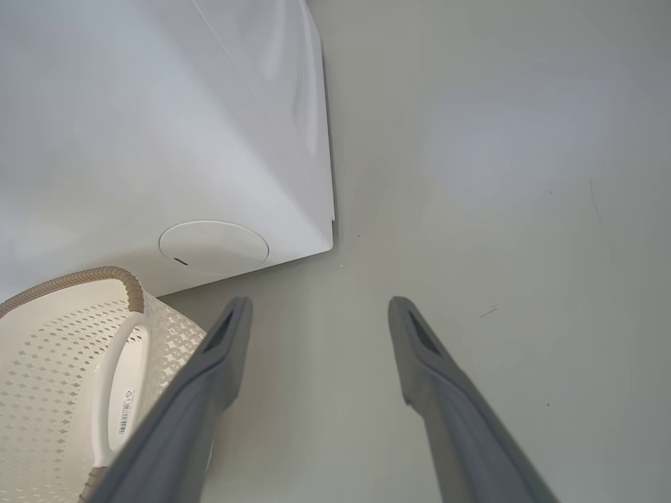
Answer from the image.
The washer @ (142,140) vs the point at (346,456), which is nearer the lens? The washer @ (142,140) is nearer.
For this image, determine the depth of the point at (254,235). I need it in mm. About 299 mm from the camera.
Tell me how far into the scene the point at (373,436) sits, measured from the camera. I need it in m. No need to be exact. 0.27 m or so.
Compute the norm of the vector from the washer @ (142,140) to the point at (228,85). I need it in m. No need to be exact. approx 0.06 m
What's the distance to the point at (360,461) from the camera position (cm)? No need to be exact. It's 26 cm away.
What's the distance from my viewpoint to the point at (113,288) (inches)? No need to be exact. Estimated at 12 in.
